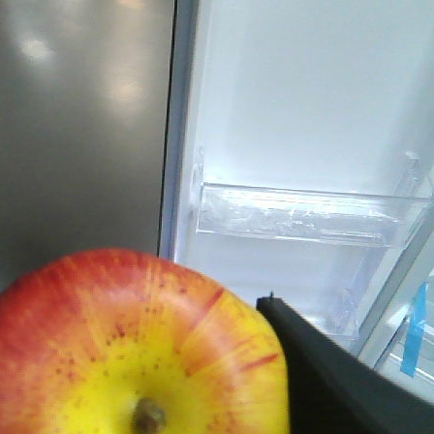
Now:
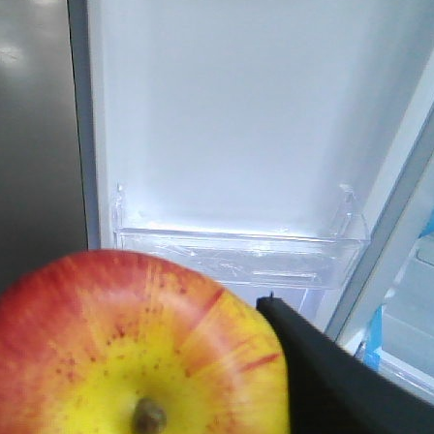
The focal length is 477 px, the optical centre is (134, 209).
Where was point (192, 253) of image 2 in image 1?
[267, 211]
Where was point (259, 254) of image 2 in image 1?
[327, 215]
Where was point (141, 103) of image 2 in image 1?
[233, 69]
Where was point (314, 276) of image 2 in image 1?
[377, 236]
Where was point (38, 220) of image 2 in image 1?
[79, 202]
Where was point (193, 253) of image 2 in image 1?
[268, 211]
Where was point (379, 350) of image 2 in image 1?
[423, 324]
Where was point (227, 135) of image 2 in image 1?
[307, 101]
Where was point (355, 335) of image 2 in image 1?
[399, 310]
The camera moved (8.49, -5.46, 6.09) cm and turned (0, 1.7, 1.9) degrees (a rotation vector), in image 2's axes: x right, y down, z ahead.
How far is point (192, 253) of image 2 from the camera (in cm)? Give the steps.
Match in image 1: (267, 211)
Lens distortion: small
With the camera's turn undone = (267, 211) rotated by (0, -1.7, -1.9) degrees = (252, 207)
Parallax in x = 252 - 192 = 60 px
Pixels from centre = 252 - 134 = 118 px
Depth = (focal length * move right - pixels from centre * move ahead) / parallax = (477 * 8.49 - 118 * 6.09) / 60 = (4049.73 - 718.62) / 60 = 3331.11 / 60 = 55.5 cm
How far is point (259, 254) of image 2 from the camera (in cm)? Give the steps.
Match in image 1: (327, 215)
Lens distortion: small
With the camera's turn undone = (327, 215) rotated by (0, -1.7, -1.9) degrees = (311, 209)
Parallax in x = 311 - 259 = 52 px
Pixels from centre = 311 - 134 = 177 px
Depth = (focal length * move right - pixels from centre * move ahead) / parallax = (477 * 8.49 - 177 * 6.09) / 52 = (4049.73 - 1077.93) / 52 = 2971.8 / 52 = 57.2 cm
